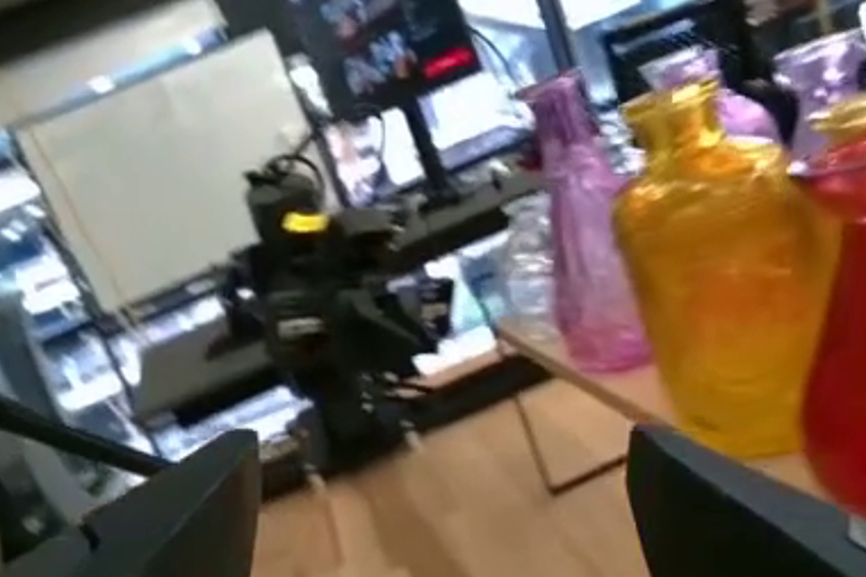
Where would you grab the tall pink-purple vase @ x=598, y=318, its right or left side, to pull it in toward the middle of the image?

left

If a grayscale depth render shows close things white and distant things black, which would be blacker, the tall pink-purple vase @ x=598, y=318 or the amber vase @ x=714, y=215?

the tall pink-purple vase

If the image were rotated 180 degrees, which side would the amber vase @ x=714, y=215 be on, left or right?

left

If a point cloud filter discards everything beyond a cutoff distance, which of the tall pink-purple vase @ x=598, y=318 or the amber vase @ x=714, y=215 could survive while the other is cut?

the amber vase

